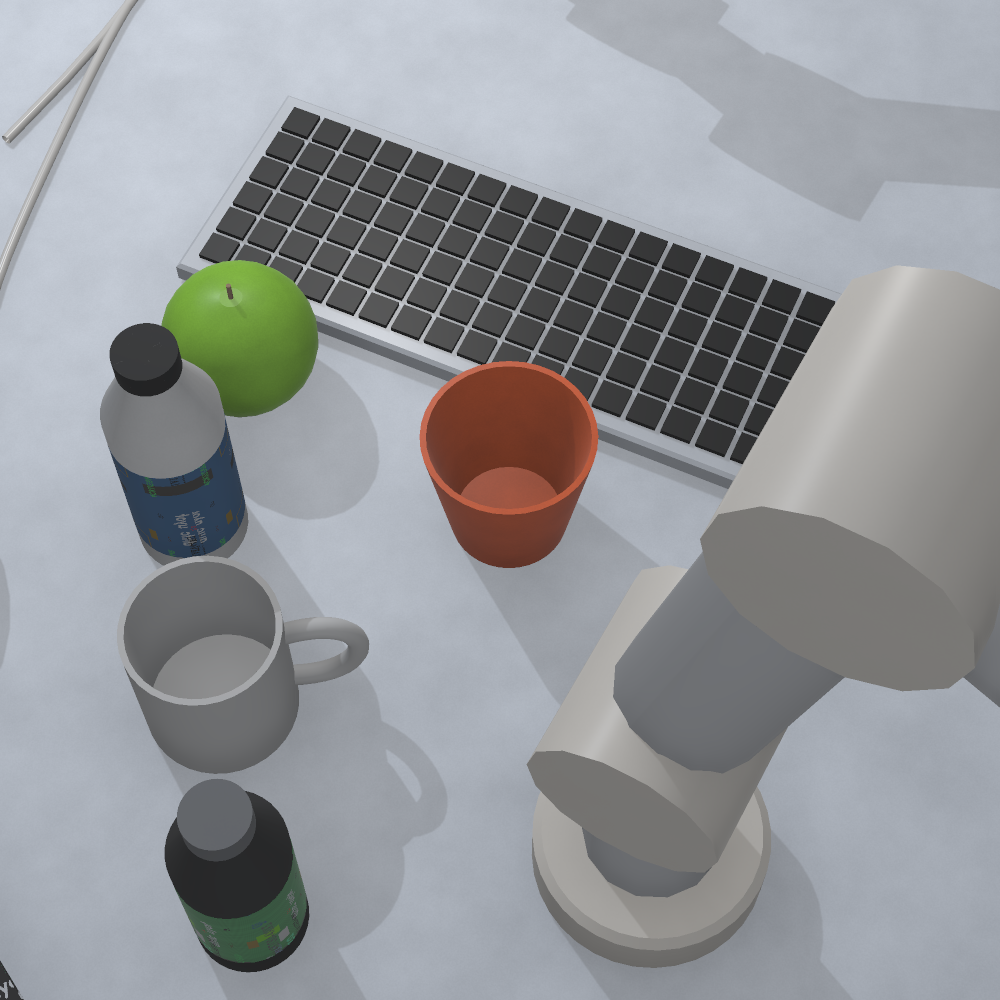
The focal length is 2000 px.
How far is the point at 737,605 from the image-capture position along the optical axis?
576 millimetres

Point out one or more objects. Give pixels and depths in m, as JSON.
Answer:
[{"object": "bottle", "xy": [172, 449], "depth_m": 0.897}, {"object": "cup", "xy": [508, 458], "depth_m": 1.014}]

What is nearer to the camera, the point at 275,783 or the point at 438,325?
the point at 275,783

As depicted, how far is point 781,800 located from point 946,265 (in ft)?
1.066

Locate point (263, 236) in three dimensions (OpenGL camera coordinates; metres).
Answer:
(-0.127, 0.141, -1.074)

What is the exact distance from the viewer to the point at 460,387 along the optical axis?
37.79 inches

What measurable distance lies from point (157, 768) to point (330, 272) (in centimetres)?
28.4

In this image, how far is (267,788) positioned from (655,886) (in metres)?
0.194

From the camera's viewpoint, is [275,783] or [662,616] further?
[275,783]

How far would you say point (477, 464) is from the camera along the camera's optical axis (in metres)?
1.010

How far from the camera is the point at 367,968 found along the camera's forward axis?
35.34 inches

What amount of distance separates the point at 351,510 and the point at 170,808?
17.7cm

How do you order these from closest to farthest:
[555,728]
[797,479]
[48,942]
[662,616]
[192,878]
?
[797,479]
[662,616]
[555,728]
[192,878]
[48,942]

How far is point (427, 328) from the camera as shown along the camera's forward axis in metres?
1.048

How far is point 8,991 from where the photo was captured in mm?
873

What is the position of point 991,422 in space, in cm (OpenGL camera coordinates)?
(13.0, 2.1, -53.1)

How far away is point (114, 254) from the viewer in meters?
1.089

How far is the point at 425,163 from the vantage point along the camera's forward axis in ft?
3.601
